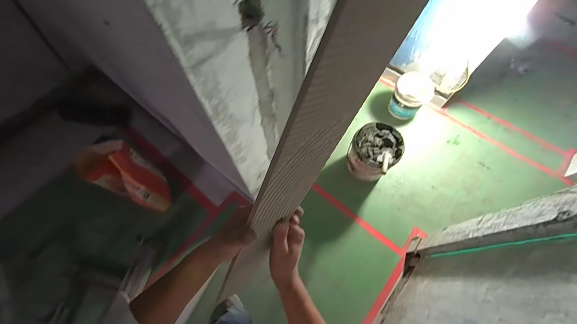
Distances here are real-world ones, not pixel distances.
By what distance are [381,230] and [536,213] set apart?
39.94 inches

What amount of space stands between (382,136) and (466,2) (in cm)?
91.1

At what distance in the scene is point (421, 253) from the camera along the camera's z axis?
4.672 feet

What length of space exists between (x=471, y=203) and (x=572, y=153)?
3.205ft

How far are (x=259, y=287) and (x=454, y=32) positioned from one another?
6.800 feet

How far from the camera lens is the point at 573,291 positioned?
1.860 feet

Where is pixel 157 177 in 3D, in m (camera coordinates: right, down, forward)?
(-0.831, 0.097, 1.559)

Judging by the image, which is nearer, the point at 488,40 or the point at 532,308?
the point at 532,308

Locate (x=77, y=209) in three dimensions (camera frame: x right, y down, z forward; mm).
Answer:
(-1382, 312, 1611)

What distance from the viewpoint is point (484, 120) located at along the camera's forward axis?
202.4cm

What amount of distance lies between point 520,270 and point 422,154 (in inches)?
48.84

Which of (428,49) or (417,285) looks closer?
(417,285)

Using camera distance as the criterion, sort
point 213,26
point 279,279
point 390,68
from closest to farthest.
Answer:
point 279,279, point 213,26, point 390,68

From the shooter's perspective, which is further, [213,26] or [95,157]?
[95,157]

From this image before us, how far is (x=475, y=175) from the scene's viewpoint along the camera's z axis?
71.28 inches

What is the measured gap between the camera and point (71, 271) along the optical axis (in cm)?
155.2

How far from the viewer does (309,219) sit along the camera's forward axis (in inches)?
68.50

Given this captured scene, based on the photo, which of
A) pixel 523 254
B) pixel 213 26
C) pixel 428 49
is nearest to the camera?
pixel 213 26

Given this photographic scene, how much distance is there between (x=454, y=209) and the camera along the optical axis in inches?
67.63

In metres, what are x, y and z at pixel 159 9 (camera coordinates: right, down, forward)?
(-0.239, -0.282, 0.453)

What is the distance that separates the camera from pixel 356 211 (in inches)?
70.27

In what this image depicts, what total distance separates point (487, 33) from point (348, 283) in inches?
69.54

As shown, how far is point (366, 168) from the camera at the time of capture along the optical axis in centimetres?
161.1
